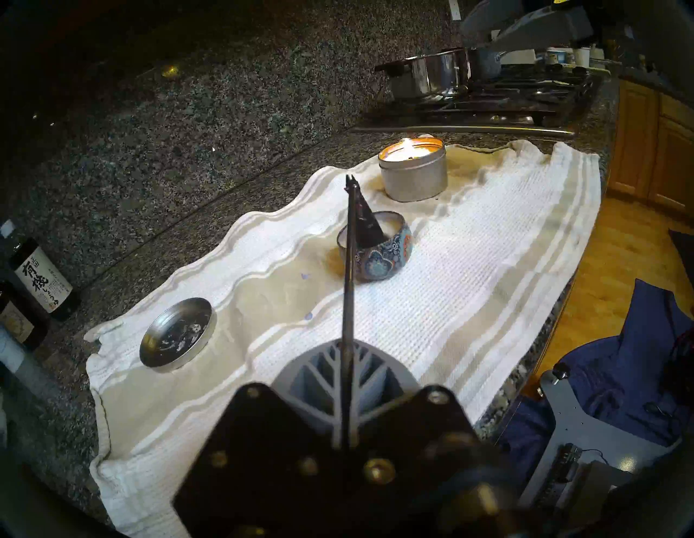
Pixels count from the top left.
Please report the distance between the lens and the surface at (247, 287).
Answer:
~25.9 cm
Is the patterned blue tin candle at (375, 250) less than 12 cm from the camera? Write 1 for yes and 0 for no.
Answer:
0
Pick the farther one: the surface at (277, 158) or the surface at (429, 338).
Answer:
the surface at (277, 158)
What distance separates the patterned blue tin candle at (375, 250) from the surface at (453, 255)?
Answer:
~7.2 cm
